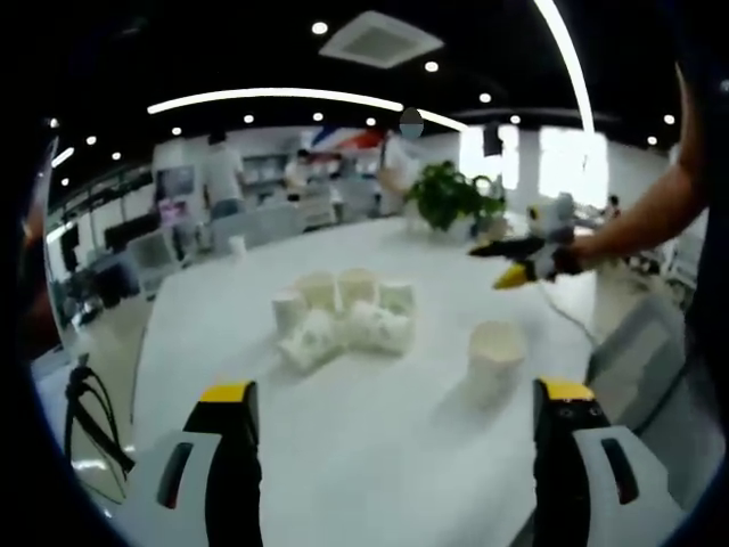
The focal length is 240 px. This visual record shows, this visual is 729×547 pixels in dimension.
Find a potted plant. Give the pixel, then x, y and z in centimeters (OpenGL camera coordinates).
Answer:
(450, 197), at (21.7, 29.0, -80.1)

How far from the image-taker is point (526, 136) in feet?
12.69

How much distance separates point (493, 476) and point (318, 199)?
311.1cm

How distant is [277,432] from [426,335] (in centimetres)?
27.8

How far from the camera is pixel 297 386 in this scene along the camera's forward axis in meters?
0.29

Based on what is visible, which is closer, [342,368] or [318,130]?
[342,368]

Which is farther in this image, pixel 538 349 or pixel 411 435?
pixel 538 349

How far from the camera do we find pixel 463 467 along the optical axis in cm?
18.3

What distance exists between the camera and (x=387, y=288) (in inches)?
15.12

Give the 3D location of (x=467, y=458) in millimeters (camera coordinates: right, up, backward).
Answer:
(82, -186, -193)

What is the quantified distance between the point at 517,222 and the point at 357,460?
5.389 feet

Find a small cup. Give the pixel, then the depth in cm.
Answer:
(236, 244), 80.4 cm

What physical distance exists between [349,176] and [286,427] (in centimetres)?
500.8

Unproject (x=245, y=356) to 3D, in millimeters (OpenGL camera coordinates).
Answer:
(-240, -127, -341)

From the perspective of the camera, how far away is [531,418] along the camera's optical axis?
22.4cm

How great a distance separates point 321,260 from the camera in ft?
2.55

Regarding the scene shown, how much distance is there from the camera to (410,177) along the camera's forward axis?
155.9 cm

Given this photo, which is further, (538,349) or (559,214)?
(538,349)

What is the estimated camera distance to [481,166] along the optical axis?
466.7 centimetres

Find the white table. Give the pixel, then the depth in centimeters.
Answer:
(376, 466), 19.3 centimeters
